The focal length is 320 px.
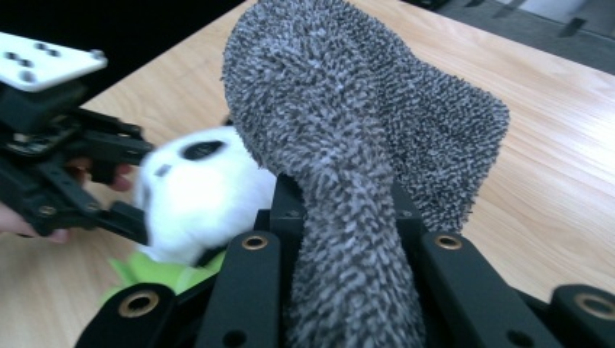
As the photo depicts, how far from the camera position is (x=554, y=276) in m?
0.222

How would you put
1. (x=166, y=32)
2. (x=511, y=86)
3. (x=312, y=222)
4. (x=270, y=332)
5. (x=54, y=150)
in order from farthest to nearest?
(x=166, y=32)
(x=511, y=86)
(x=54, y=150)
(x=312, y=222)
(x=270, y=332)

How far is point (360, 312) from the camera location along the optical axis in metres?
0.060

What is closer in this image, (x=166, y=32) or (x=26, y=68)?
(x=26, y=68)

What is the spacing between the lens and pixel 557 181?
0.846 feet

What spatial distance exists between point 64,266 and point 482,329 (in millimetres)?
355

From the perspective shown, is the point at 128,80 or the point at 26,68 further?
the point at 128,80

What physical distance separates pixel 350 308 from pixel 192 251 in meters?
0.164

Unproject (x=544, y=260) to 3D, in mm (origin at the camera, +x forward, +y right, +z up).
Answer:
(228, 173, -63)

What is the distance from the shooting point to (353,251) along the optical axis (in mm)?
67

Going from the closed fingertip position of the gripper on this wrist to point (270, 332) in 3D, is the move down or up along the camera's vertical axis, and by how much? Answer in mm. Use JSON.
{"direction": "down", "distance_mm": 18}

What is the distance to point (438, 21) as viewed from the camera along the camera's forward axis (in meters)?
0.393

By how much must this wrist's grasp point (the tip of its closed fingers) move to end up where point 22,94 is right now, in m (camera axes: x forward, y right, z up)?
(0.064, -0.169, 0.051)

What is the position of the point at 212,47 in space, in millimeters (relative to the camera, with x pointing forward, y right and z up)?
(441, -132, 178)

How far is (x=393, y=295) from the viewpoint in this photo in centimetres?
6.3

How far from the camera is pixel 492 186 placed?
0.264 m

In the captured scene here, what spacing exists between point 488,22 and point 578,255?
1456 millimetres

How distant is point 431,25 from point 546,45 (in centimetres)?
119.2

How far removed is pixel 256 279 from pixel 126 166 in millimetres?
241

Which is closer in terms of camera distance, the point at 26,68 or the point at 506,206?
the point at 26,68

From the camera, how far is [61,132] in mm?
213

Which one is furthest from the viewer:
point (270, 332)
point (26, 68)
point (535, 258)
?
point (535, 258)

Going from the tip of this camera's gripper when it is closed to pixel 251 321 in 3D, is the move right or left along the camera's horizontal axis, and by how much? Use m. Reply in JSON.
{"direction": "left", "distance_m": 0.018}

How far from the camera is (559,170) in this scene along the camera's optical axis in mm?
263

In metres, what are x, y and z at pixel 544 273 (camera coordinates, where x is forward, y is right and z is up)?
(0.223, 0.170, -0.071)

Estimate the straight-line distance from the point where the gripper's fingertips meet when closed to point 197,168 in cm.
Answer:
12.0

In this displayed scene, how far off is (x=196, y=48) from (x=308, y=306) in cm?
45.9
